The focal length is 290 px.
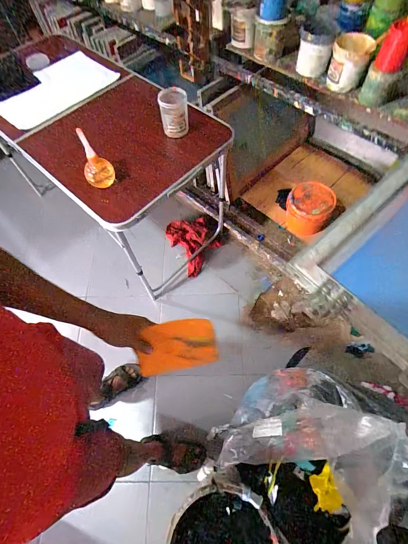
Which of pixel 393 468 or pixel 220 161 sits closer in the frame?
pixel 393 468

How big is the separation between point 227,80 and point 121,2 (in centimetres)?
63.1

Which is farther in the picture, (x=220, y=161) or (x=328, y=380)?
(x=220, y=161)

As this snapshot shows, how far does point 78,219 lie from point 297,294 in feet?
4.438

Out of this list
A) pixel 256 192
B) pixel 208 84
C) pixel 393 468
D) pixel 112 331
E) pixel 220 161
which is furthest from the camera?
pixel 256 192

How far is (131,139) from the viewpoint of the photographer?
115.1 centimetres

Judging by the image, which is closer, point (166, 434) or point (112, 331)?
point (112, 331)

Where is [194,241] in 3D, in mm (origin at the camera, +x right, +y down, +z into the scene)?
(-52, -170, 1591)

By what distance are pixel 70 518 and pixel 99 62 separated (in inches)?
73.89

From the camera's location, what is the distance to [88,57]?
4.119 ft

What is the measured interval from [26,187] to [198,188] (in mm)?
1005

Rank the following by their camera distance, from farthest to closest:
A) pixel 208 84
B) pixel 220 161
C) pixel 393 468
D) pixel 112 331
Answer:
pixel 220 161 > pixel 208 84 > pixel 393 468 > pixel 112 331

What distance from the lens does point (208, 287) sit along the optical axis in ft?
4.927

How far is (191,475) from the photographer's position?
112.7 cm

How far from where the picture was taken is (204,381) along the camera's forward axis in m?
1.335

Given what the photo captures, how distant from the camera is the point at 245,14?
1.069 meters

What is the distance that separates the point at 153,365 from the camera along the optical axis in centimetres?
52.4

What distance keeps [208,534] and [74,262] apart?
1457 mm

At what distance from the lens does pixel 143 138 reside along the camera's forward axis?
3.660 feet

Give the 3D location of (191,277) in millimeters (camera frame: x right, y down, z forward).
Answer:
(-66, 29, 1521)

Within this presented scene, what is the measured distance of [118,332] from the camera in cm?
50.6

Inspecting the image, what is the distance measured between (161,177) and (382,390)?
1312mm

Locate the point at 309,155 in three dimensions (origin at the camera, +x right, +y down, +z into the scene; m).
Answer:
(0.580, -0.637, 1.571)
